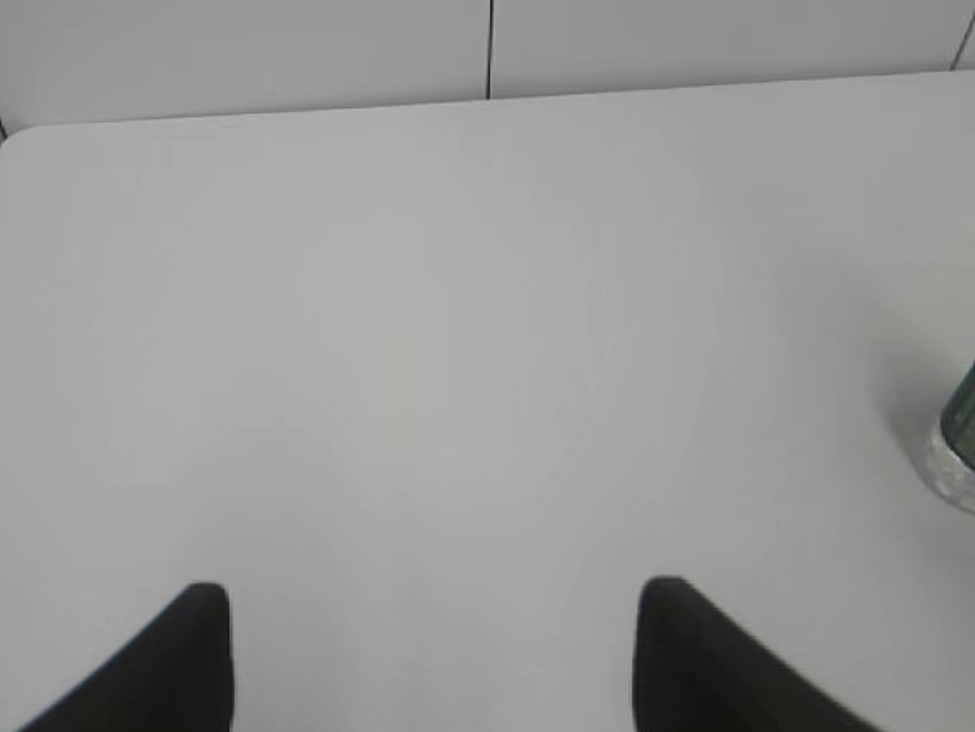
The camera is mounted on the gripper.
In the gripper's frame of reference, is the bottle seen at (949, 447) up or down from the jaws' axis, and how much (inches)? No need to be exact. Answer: Down by 4 inches.
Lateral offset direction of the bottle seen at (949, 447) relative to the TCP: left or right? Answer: Right.
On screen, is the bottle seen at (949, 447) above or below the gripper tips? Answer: Above.
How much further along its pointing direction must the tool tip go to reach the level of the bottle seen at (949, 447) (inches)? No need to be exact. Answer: 11 inches.
